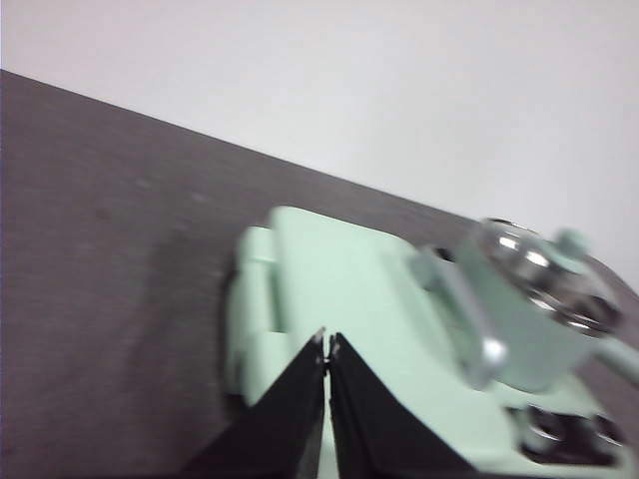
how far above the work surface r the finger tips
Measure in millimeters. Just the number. 207
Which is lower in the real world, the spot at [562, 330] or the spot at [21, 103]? spot at [21, 103]
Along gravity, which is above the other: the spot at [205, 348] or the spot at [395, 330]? spot at [395, 330]
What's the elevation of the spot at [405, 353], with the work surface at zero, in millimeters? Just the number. 89
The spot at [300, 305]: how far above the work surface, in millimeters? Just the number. 87
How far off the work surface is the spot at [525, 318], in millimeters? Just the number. 123
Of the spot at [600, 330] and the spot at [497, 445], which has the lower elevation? spot at [497, 445]
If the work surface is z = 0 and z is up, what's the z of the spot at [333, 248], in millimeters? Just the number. 88
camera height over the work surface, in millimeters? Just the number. 288
